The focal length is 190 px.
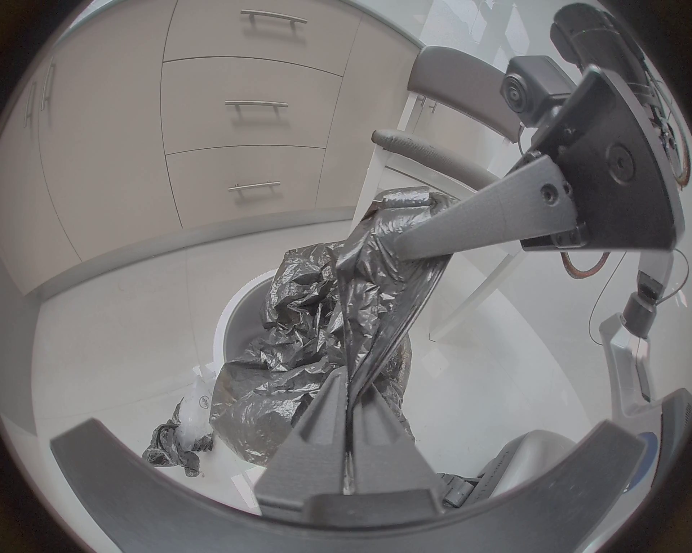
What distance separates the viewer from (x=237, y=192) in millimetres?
467

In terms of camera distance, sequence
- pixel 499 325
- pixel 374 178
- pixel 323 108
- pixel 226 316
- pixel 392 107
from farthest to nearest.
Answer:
pixel 499 325 → pixel 392 107 → pixel 323 108 → pixel 374 178 → pixel 226 316

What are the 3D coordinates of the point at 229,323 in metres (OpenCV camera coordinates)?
(-0.135, 0.053, 0.191)

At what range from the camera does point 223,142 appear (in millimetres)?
346

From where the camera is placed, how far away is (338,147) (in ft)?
1.76

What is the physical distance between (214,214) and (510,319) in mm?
1303

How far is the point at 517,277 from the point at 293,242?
112.7 cm

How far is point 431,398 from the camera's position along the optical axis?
414mm

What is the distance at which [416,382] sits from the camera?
44.0 cm

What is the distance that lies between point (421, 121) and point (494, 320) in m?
0.92

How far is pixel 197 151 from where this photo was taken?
323mm

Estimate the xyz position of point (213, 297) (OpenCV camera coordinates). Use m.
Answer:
(-0.366, 0.058, 0.449)

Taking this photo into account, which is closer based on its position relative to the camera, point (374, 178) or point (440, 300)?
point (374, 178)

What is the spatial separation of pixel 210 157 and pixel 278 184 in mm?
209

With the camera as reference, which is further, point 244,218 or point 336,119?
point 244,218

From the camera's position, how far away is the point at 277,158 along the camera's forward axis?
46.2 centimetres

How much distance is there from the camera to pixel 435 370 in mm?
476

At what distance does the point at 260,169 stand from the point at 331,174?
0.815 ft

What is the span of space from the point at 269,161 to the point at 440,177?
455 millimetres

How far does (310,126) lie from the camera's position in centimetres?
43.7

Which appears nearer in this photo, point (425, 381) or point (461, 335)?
point (425, 381)

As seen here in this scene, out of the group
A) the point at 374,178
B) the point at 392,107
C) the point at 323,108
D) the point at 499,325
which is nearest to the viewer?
the point at 374,178

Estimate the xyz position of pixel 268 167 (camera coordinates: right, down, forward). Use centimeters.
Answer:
(-22.3, -31.6, 46.7)
